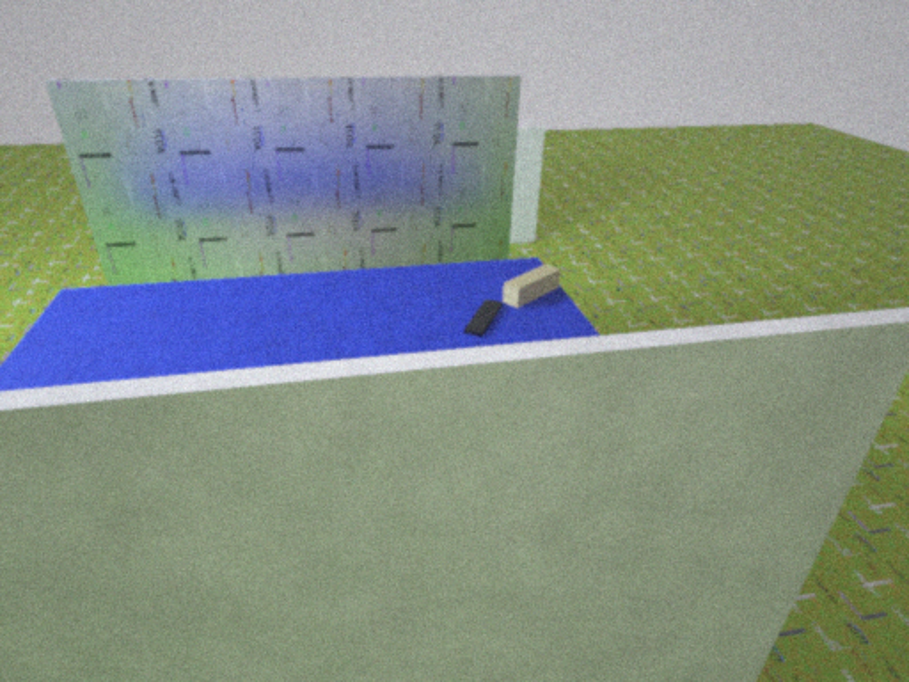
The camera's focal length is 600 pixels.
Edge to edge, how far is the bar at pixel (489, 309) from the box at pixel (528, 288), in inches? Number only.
0.5
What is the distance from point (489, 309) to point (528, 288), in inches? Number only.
3.5
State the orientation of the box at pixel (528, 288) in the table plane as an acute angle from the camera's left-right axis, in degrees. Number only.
45
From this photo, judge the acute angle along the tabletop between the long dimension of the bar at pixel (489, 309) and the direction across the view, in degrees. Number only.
70
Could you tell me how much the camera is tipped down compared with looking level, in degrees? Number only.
31
